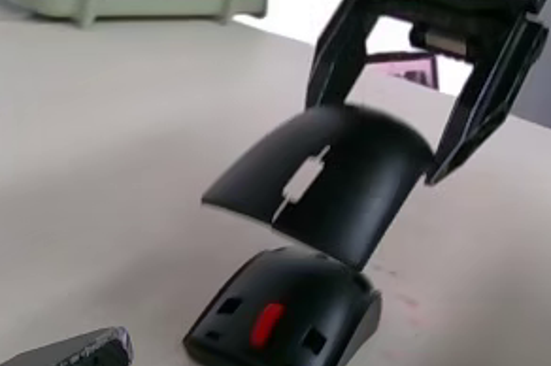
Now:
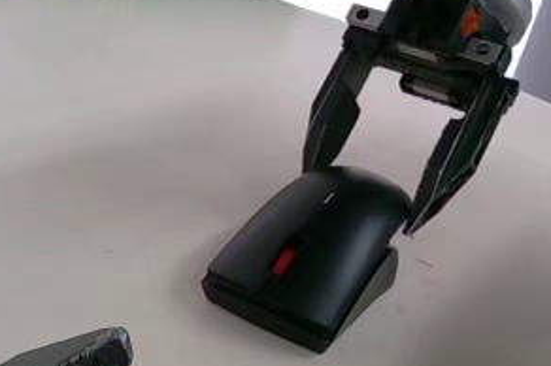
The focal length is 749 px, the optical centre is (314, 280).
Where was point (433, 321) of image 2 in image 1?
[421, 364]
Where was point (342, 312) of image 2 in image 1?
[329, 364]
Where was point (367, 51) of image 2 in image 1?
moved
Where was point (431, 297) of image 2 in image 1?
[417, 337]
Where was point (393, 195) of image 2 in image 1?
moved
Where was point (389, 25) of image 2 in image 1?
moved
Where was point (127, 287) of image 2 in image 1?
hidden
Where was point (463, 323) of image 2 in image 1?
[451, 363]
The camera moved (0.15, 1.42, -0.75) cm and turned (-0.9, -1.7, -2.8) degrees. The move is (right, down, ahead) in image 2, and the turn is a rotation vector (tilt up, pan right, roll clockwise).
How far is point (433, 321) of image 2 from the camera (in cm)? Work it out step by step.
Match in image 1: (421, 364)
Lens distortion: small
Without the rotation = (421, 364) rotated by (0.9, 1.7, 2.8) degrees = (440, 358)
Shift in y = 358 − 321 = 37 px
Pixels from centre = 358 − 280 = 78 px
Depth = (focal length × move down − pixels from centre × move ahead) / shift = (749 × 1.42 − 78 × (-0.75)) / 37 = (1063.58 − (-58.5)) / 37 = 1122.08 / 37 = 30.3 cm
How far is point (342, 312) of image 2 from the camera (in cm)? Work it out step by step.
Match in image 1: (329, 364)
Lens distortion: small
Without the rotation = (329, 364) rotated by (0.9, 1.7, 2.8) degrees = (347, 353)
Shift in y = 353 − 312 = 41 px
Pixels from centre = 353 − 280 = 73 px
Depth = (focal length × move down − pixels from centre × move ahead) / shift = (749 × 1.42 − 73 × (-0.75)) / 41 = (1063.58 − (-54.75)) / 41 = 1118.33 / 41 = 27.3 cm
